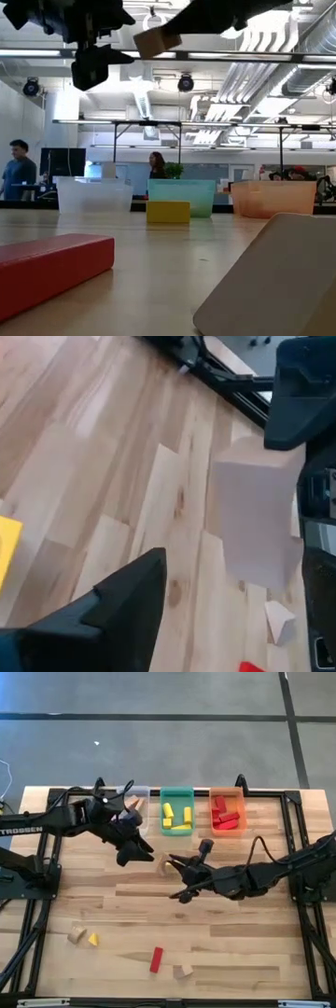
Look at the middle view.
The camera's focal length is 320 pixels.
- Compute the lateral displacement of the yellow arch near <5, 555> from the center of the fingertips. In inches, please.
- Compared with the fingertips, the yellow arch near <5, 555> sits off to the side by 7 in to the left.
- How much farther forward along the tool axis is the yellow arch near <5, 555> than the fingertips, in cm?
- The forward distance from the fingertips along the approach axis to the yellow arch near <5, 555> is 12 cm.
